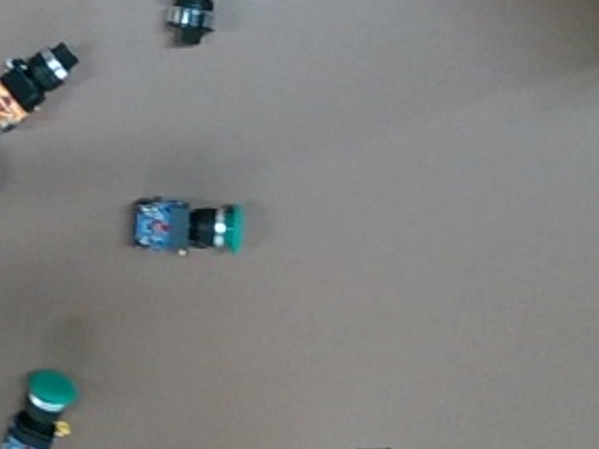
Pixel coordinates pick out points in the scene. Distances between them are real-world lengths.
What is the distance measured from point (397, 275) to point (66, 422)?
287 millimetres

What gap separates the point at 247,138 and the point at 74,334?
20.4cm

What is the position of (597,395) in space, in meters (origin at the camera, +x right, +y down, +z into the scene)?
(0.237, 0.137, 0.714)

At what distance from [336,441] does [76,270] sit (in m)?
0.25

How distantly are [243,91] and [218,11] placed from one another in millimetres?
62

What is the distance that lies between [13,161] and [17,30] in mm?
97

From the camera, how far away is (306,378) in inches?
26.34

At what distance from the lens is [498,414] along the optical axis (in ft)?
2.31

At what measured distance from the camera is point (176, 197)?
616 millimetres

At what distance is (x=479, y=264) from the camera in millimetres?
669

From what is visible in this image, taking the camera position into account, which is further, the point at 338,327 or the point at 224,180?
the point at 338,327

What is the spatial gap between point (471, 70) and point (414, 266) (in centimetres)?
15.6

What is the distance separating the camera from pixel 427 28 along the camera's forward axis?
0.62 meters

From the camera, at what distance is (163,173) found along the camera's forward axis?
2.001 feet

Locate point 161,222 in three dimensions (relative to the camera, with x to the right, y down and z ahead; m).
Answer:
(-0.101, -0.001, 0.590)

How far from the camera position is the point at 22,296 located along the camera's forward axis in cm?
61.4

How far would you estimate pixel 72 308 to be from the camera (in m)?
0.62

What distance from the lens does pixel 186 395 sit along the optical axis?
656 mm

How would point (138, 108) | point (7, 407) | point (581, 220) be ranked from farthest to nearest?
point (581, 220) → point (7, 407) → point (138, 108)

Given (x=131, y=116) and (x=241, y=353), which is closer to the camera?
(x=131, y=116)

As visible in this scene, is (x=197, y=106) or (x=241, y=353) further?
(x=241, y=353)

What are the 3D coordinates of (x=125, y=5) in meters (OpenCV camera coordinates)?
(-0.126, -0.160, 0.575)

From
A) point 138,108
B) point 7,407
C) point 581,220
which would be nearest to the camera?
point 138,108
